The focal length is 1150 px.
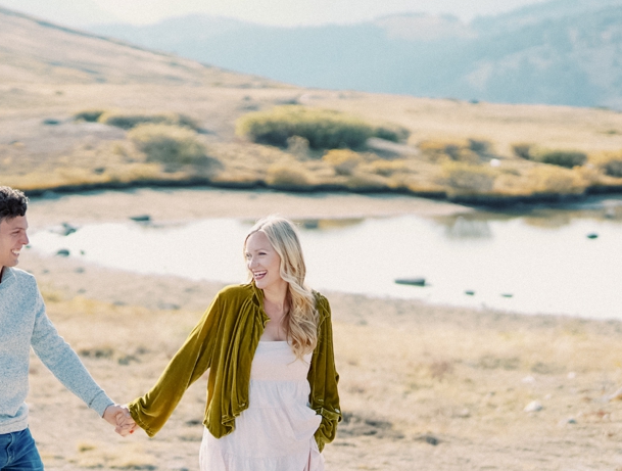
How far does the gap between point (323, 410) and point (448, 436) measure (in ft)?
27.7

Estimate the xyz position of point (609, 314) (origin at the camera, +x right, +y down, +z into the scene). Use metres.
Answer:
(6.31, 1.71, 25.40)

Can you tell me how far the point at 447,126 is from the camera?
73.5 meters

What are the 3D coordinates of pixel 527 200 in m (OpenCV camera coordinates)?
(8.33, -1.31, 46.15)

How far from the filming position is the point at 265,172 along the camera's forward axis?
48147 mm

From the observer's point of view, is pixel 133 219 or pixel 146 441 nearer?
pixel 146 441

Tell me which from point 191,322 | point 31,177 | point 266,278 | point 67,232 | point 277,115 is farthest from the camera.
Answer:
point 277,115

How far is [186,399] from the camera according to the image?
1427 cm

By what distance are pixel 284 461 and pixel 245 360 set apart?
538mm

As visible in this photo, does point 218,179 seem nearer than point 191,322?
No

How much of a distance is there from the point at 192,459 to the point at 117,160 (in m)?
36.1

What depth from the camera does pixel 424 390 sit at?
1575 centimetres

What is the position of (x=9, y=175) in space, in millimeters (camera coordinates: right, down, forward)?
(-11912, -2416, 44583)

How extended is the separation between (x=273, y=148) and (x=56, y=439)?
42166mm

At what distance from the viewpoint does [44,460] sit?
11.8 metres

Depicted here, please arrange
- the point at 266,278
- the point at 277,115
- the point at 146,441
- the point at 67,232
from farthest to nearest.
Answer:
the point at 277,115
the point at 67,232
the point at 146,441
the point at 266,278

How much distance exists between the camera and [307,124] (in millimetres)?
55760

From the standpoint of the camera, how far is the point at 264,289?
214 inches

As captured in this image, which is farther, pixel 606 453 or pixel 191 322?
pixel 191 322

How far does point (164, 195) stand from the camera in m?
42.3

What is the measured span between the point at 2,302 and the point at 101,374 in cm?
1051

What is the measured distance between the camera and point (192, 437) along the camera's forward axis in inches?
514

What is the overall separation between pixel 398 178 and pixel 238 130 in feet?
37.6
